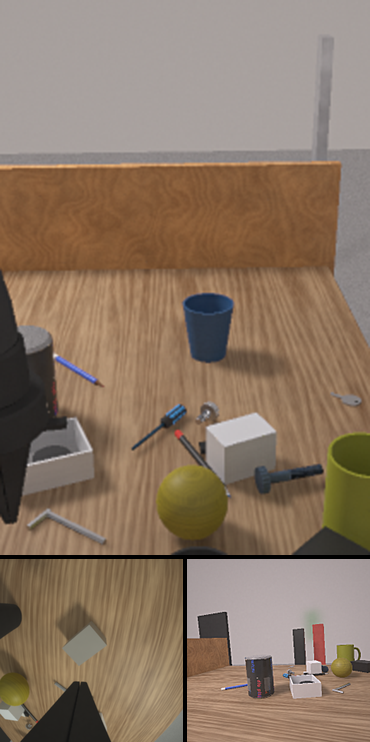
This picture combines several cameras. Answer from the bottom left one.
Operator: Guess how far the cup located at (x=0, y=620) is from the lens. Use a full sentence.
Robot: The cup located at (x=0, y=620) appears at a camera distance of 12.5 centimetres.
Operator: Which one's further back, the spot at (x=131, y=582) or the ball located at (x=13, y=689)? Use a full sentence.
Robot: Of the two, the spot at (x=131, y=582) and the ball located at (x=13, y=689), the farther is the ball located at (x=13, y=689).
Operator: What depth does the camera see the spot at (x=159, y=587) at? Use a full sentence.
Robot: The estimated depth of the spot at (x=159, y=587) from the camera is 14.7 centimetres.
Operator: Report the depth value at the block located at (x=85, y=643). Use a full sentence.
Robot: From the viewpoint of this photo, the block located at (x=85, y=643) is 15.9 centimetres away.
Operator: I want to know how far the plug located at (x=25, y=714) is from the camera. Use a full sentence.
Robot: Measured from the camera, the plug located at (x=25, y=714) is 28.3 centimetres away.
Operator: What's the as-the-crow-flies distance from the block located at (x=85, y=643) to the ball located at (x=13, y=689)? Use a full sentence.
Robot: The estimated distance from the ball located at (x=13, y=689) to the block located at (x=85, y=643) is 15.8 centimetres.
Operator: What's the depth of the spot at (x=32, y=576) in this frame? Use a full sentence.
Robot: The camera is separated from the spot at (x=32, y=576) by 15.6 centimetres.
